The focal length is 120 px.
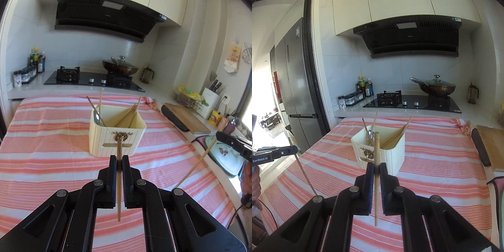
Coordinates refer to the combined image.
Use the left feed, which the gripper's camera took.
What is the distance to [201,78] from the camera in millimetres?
852

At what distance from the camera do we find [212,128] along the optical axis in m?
0.757

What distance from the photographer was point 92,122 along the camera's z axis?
1.101ft

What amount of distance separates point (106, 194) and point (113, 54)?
4.216ft

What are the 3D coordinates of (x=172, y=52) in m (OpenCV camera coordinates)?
(0.450, -0.685, 0.904)

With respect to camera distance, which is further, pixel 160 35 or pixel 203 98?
pixel 160 35

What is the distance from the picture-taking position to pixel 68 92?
60.5cm

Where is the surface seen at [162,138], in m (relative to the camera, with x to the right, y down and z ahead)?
(0.176, 0.058, 0.551)

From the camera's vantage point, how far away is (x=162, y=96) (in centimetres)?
98.0

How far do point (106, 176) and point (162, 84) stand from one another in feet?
3.808

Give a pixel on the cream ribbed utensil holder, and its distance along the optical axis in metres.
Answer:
(115,135), 0.329 metres

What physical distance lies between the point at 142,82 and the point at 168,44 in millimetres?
521

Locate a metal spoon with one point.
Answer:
[97, 118]

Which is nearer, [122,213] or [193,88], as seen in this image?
[122,213]

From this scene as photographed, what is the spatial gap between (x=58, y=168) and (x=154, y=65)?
1275 mm

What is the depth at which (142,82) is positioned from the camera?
124.7 centimetres

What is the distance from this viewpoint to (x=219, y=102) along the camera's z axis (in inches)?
32.28

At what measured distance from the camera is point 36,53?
66.7cm

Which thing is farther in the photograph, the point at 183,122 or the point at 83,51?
the point at 83,51

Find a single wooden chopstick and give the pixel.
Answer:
(118, 185)

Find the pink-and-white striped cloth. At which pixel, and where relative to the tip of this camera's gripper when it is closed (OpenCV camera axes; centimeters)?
[41,155], offset (-24.9, 5.3, 16.5)
